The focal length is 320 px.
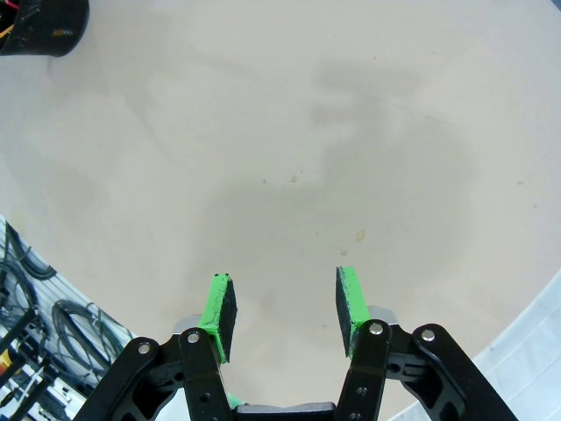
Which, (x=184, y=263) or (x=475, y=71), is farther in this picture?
(x=184, y=263)

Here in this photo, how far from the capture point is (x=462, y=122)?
9.37 inches

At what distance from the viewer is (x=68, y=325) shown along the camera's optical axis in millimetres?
585

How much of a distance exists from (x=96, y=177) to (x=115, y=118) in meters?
0.070

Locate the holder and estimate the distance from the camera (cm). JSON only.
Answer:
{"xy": [39, 22], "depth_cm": 18.6}

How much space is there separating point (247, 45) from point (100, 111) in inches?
6.52

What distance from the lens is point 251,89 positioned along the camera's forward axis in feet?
0.837

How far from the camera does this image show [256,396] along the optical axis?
392 mm

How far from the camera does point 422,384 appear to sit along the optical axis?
0.094 m

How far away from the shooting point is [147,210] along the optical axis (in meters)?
0.309

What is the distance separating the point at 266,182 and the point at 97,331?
22.05 inches

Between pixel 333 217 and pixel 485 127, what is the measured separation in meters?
0.165

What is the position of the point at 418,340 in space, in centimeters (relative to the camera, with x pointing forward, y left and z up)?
(10.0, -4.9, -4.4)

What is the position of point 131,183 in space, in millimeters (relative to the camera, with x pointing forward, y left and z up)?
(301, 153, 34)

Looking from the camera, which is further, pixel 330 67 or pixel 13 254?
pixel 13 254

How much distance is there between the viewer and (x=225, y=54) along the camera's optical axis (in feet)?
0.809

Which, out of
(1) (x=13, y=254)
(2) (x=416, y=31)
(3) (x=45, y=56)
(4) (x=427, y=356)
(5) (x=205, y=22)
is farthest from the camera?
(1) (x=13, y=254)

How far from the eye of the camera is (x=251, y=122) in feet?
0.870
